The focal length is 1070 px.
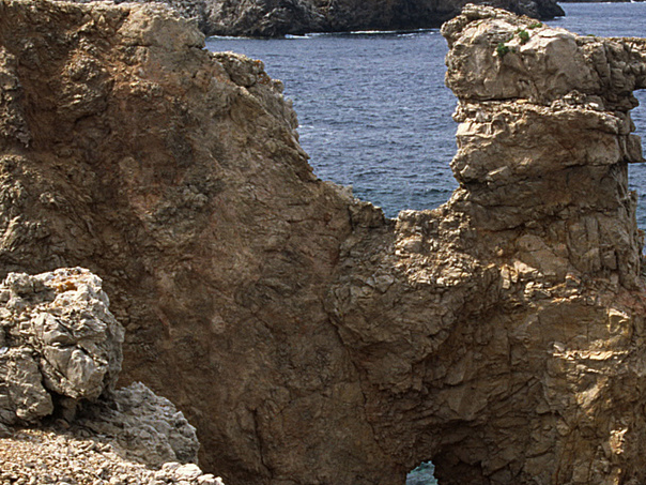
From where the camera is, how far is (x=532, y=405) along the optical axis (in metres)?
33.4

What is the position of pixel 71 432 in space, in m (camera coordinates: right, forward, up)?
(-5.07, 21.59, -3.82)

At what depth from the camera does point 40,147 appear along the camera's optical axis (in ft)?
107

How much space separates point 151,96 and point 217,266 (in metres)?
5.25

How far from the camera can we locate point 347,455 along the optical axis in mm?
34109

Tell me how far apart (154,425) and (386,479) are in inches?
532

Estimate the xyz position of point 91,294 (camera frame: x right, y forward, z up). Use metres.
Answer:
(-5.16, 24.30, -1.20)

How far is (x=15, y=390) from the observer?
70.4 ft

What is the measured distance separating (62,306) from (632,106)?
1929 centimetres

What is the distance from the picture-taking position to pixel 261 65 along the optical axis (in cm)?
3529

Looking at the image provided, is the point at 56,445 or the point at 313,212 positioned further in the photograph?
the point at 313,212

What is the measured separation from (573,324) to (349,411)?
7.60 metres

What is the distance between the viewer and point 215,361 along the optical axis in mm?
32810

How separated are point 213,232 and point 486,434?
10933 mm

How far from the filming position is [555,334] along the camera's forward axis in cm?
3253

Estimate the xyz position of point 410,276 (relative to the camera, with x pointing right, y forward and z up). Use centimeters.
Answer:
(266, 3274, -106)

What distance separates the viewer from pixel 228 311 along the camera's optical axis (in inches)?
1288

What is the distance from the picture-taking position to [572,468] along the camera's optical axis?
32886 mm

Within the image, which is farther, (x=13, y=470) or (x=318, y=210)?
(x=318, y=210)

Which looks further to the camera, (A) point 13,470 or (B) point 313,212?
(B) point 313,212

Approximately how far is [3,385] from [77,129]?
12.9 metres
